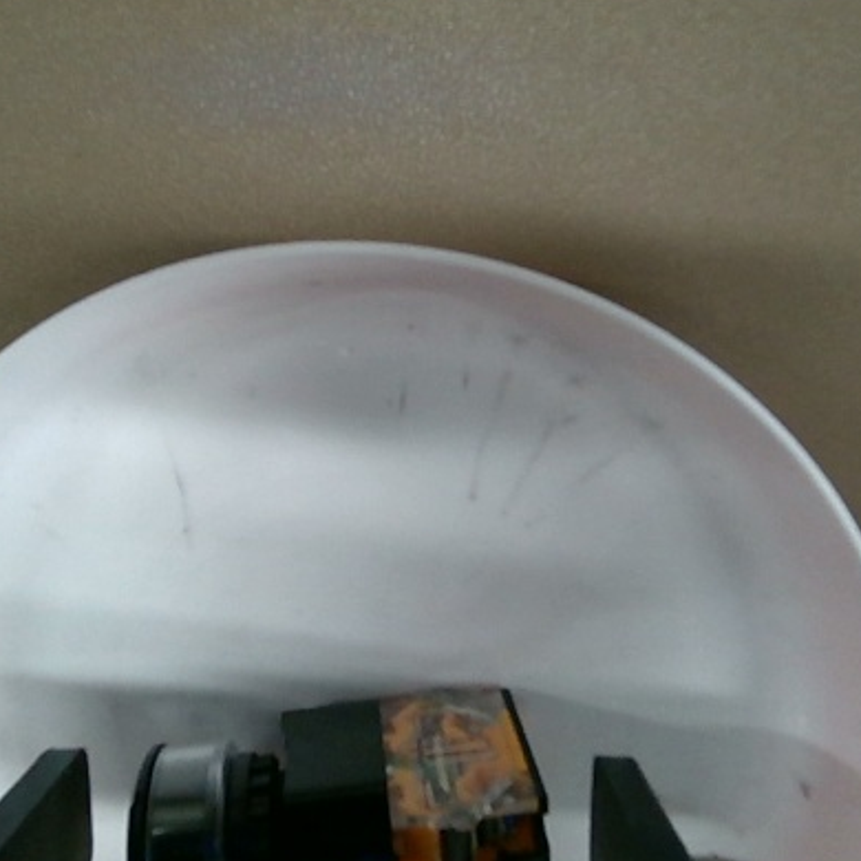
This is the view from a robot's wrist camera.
[request] To get my fingers lined up with the plate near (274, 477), which way and how far do I move sideways in cm?
[reply] left by 1.2 cm
[request] How far should the fingers shift up or down, in the wrist frame, to be in line with the plate?
A. down by 5.9 cm B. up by 5.9 cm
[reply] B.
